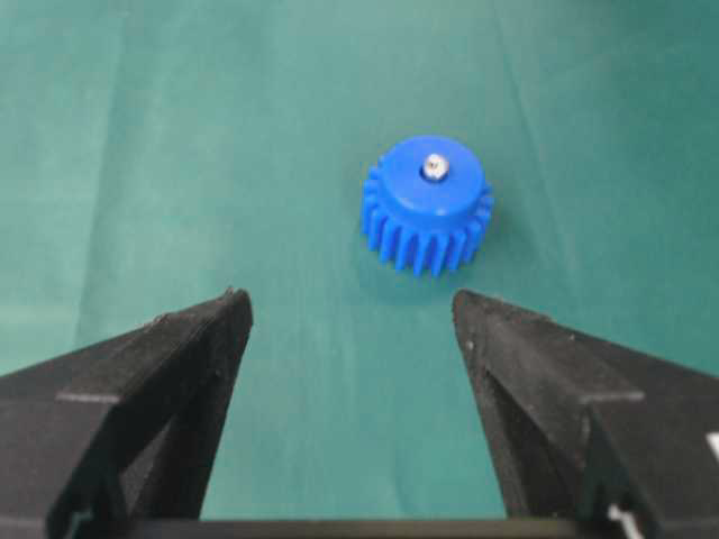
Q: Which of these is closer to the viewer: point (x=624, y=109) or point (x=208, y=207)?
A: Point (x=208, y=207) is in front.
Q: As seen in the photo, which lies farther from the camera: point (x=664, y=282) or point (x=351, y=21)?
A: Point (x=351, y=21) is farther.
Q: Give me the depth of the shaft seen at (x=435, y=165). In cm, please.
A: I'd estimate 35cm.
